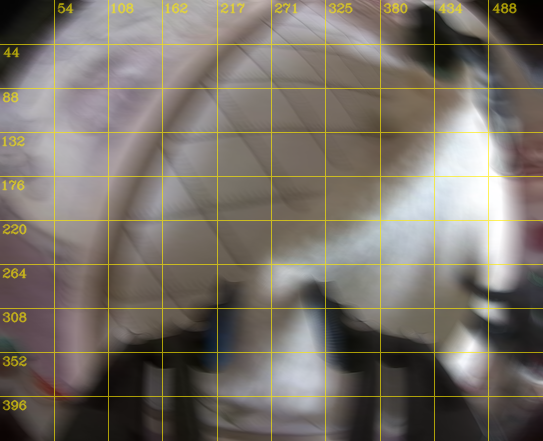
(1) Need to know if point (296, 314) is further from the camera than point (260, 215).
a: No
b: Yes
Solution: a
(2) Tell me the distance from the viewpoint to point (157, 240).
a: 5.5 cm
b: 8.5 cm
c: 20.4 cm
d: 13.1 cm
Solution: d
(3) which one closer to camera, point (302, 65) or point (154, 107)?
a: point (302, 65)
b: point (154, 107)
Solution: b
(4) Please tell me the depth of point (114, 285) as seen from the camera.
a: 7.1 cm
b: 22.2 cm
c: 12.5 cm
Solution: c
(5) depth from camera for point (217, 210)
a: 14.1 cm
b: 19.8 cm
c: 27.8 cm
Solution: a
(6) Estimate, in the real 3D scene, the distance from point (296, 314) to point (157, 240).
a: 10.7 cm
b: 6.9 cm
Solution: a
